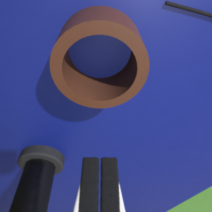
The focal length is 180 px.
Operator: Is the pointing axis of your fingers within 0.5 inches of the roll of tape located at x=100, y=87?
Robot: no
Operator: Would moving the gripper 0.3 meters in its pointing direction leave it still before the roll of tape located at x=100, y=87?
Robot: no
